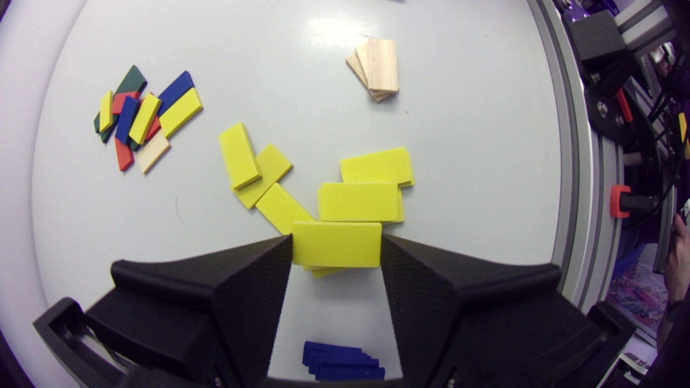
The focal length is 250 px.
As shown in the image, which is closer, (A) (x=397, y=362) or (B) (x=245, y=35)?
(A) (x=397, y=362)

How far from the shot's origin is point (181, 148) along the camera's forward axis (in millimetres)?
167

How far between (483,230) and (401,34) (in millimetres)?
157

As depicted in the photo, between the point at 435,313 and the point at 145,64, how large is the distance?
0.30m

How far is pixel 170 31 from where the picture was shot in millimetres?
177

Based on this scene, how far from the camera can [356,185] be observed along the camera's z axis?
133 mm

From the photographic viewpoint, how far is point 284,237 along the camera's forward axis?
0.13m

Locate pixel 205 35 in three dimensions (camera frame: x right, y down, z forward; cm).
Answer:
(-11.7, -12.7, 17.3)

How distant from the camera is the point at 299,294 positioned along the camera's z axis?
154 mm

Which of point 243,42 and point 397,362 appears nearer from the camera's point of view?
point 397,362

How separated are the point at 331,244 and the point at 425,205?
0.215 ft

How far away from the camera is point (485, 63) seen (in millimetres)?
154

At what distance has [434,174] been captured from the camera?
0.501 feet

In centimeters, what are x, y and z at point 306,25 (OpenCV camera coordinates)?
(-2.2, -11.9, 16.6)

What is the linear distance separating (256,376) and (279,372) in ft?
0.36

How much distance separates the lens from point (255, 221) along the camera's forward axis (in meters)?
0.16
